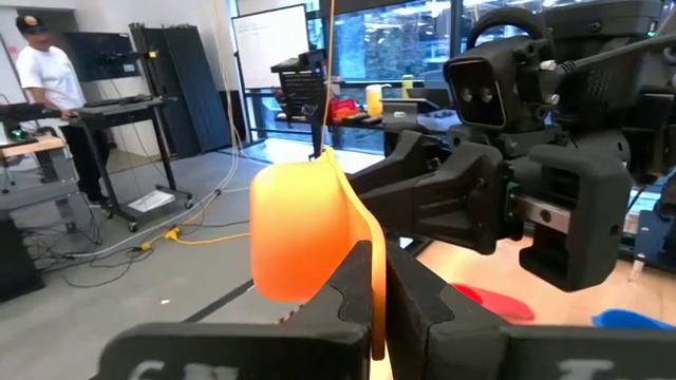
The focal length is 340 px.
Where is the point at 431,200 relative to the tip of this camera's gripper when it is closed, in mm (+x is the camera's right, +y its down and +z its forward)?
(40, -15, 81)

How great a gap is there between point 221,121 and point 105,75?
2370 mm

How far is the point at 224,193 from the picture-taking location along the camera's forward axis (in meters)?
3.447

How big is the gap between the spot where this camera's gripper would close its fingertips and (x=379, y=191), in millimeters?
86

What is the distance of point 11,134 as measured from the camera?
2230 millimetres

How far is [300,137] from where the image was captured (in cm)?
471.3

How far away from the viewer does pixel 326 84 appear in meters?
2.325

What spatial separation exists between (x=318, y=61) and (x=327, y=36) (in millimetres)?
1790

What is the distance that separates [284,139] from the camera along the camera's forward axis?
5.017 m

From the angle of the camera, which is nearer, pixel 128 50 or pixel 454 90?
pixel 454 90

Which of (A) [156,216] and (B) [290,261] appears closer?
(B) [290,261]

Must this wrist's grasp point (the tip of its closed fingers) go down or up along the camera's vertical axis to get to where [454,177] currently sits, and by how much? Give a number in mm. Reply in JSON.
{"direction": "up", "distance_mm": 27}

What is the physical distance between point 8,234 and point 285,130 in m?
3.170

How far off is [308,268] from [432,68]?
3867mm

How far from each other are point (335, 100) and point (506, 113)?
7.888ft

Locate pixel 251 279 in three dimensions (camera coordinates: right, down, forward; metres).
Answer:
(-0.544, 0.525, 2.089)

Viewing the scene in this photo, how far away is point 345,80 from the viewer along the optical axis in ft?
13.749

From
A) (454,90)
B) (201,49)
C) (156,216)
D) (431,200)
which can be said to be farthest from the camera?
(201,49)

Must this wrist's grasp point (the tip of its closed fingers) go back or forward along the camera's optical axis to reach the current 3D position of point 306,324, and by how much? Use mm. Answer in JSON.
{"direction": "back", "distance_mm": 53}

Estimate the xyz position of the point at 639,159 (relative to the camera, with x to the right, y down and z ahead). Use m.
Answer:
(0.205, -0.023, 0.232)

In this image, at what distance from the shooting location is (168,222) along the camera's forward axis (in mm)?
2905

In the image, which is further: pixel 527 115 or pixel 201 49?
pixel 201 49

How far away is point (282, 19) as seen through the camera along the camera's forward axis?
3989mm

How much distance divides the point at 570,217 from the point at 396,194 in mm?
81

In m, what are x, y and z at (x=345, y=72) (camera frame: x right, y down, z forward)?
(0.061, -1.473, 4.152)

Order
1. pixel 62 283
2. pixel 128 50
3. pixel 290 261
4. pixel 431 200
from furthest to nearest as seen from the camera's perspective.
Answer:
pixel 128 50
pixel 62 283
pixel 431 200
pixel 290 261

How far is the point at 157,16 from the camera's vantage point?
13.951ft
